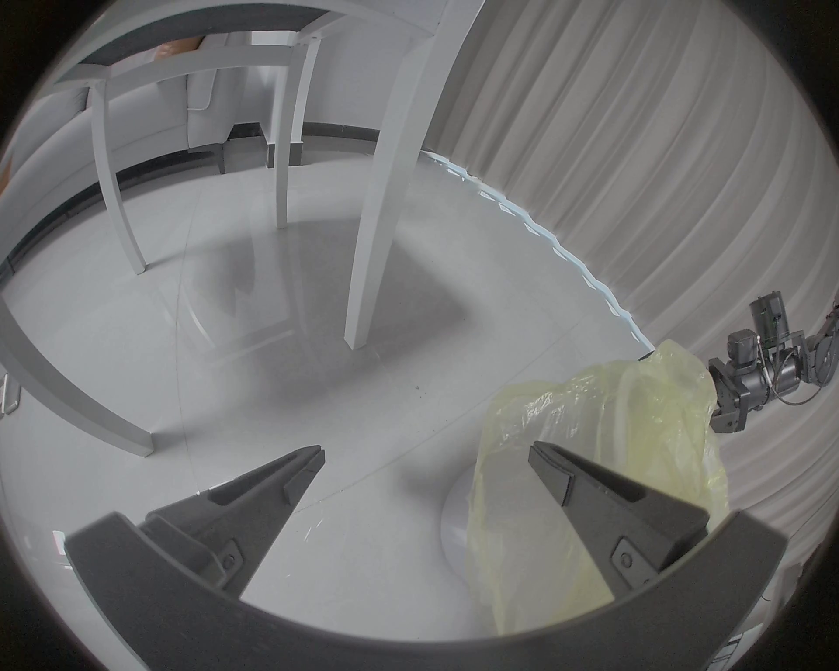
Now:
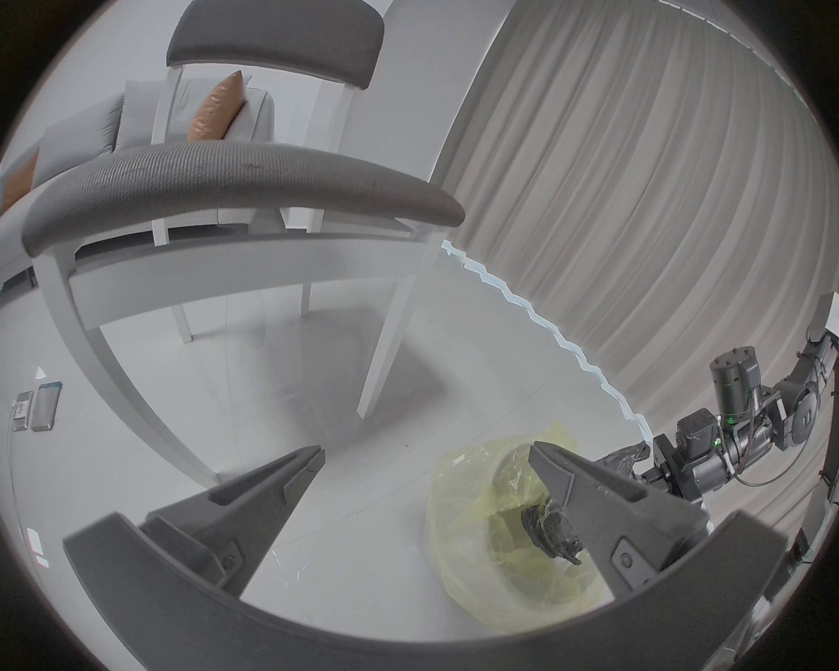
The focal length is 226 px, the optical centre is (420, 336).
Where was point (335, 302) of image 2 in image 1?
[324, 214]
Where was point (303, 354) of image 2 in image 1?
[275, 269]
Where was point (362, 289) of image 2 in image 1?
[358, 202]
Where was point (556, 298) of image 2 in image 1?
[584, 232]
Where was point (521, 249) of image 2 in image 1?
[546, 174]
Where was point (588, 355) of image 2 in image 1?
[620, 298]
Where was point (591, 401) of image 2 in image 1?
[625, 347]
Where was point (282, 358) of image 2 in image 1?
[248, 276]
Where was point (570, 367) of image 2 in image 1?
[602, 307]
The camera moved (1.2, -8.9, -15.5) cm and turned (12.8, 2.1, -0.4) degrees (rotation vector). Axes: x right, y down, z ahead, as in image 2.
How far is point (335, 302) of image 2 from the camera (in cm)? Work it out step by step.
Same point in image 1: (324, 214)
Lens distortion: too large to triangulate
Depth by eye ≈ 74.2 cm
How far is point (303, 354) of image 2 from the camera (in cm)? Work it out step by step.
Same point in image 1: (275, 269)
Lens distortion: too large to triangulate
Depth by eye ≈ 53.8 cm
